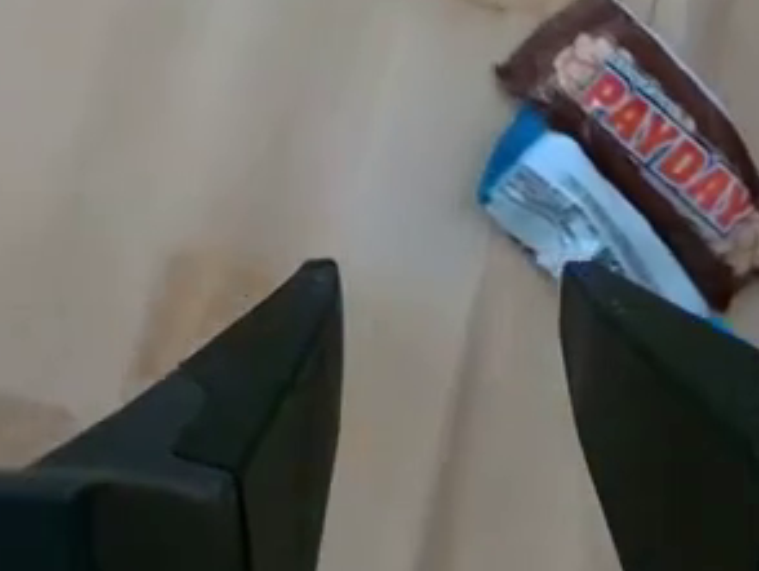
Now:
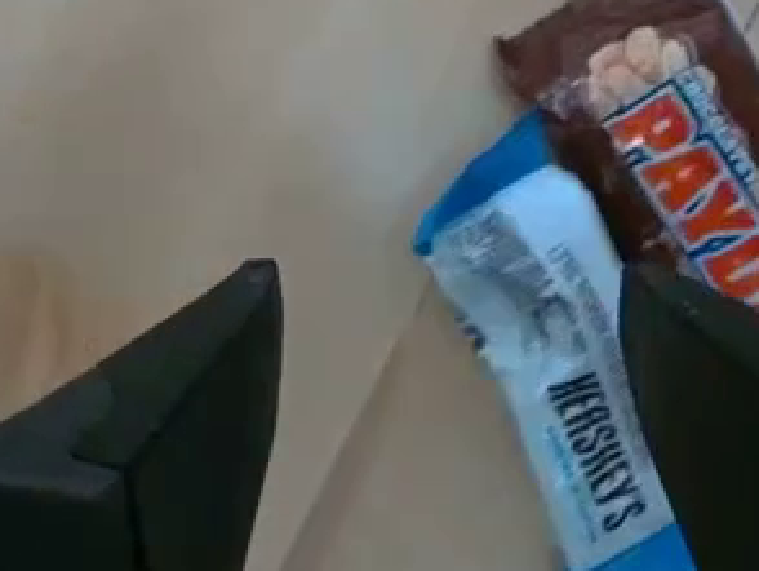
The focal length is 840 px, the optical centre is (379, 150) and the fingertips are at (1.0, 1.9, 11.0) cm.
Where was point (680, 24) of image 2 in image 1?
[602, 27]
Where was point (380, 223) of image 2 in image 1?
[451, 194]
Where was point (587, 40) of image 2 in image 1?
[550, 51]
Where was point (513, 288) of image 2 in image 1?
[545, 210]
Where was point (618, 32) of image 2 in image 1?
[567, 41]
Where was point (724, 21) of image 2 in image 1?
[627, 18]
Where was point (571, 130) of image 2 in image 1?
[555, 107]
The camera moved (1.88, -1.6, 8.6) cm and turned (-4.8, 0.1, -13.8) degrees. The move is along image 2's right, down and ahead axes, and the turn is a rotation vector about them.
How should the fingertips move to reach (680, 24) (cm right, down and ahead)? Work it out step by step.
In image 1: (602, 27)
Lens distortion: small
Without the rotation = (602, 27) rotated by (4.8, -0.1, 13.8) degrees = (635, 13)
Disparity in x = 635 − 680 = -45 px
Pixels from centre = 635 − 379 = 256 px
Depth = (focal length × move right − pixels from centre × move ahead) / disparity = (840 × 1.88 − 256 × 8.6) / (-45) = (1579.2 − 2201.6) / (-45) = -622.4 / (-45) = 13.8 cm
Right of the camera = (x − centre x) × depth / focal length = (680 − 379) × 13.8 / 840 = 4.9 cm
Down from the camera = (y − centre y) × depth / focal length = (24 − 150) × 13.8 / 840 = -2.1 cm
From the fingertips = (right, down, depth) − fingertips = (4.9, -2.1, 13.8) − (1.0, 1.9, 11.0) = (3.9, -4.0, 2.8) cm
If I closed now, would that point be between the fingertips? no
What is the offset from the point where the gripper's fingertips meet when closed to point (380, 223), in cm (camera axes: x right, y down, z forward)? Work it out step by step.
In image 1: (451, 194)
Lens distortion: small
Without the rotation = (451, 194) rotated by (4.8, -0.1, 13.8) degrees = (445, 140)
Disparity in y = 140 − 223 = -83 px
Pixels from centre = 140 − 150 = -10 px
Depth = (focal length × move down − pixels from centre × move ahead) / disparity = (840 × (-1.6) − (-10) × 8.6) / (-83) = (-1344 − (-86)) / (-83) = -1258 / (-83) = 15.2 cm
Right of the camera = (x − centre x) × depth / focal length = (380 − 379) × 15.2 / 840 = 0.0 cm
Down from the camera = (y − centre y) × depth / focal length = (223 − 150) × 15.2 / 840 = 1.3 cm
From the fingertips = (right, down, depth) − fingertips = (0.0, 1.3, 15.2) − (1.0, 1.9, 11.0) = (-1.0, -0.6, 4.2) cm
If I closed now, would that point be between the fingertips? no
